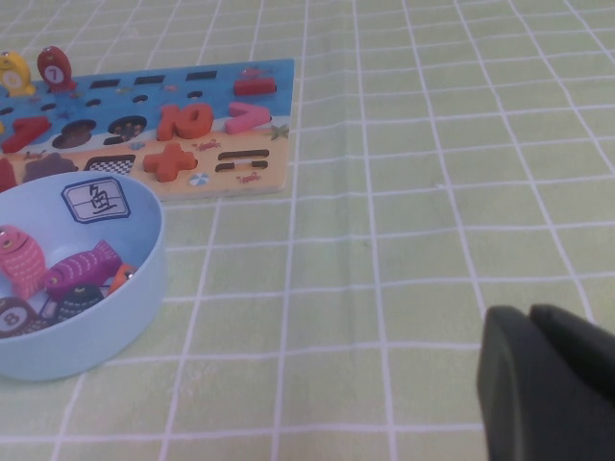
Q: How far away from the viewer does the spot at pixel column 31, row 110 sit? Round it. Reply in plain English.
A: Looking through the camera, the spot at pixel column 31, row 110 is about 19 in away.
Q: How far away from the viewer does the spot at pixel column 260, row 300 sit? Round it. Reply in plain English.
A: Looking through the camera, the spot at pixel column 260, row 300 is about 12 in away.
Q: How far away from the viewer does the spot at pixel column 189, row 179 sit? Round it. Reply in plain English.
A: Looking through the camera, the spot at pixel column 189, row 179 is about 15 in away.
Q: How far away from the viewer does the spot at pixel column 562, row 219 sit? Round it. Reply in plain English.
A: Looking through the camera, the spot at pixel column 562, row 219 is about 13 in away.
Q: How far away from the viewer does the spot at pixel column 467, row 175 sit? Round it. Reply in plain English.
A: Looking through the camera, the spot at pixel column 467, row 175 is about 14 in away.
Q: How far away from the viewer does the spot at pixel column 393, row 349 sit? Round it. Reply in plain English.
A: Looking through the camera, the spot at pixel column 393, row 349 is about 11 in away.
